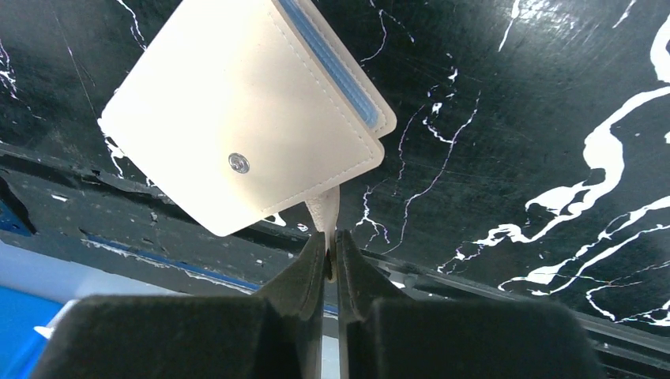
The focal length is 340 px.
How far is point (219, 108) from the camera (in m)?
0.12
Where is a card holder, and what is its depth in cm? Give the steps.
Position in the image: (247, 114)
Opposite edges: (165, 24), (327, 190)
Apparent size = sqrt((327 - 165)^2 + (190 - 24)^2) = 232 px
Actual size ≈ 7.4 cm
Depth = focal length * actual size / apparent size = 340 * 7.4 / 232 = 10.8 cm
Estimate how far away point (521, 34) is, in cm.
10.3
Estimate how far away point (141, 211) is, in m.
0.23
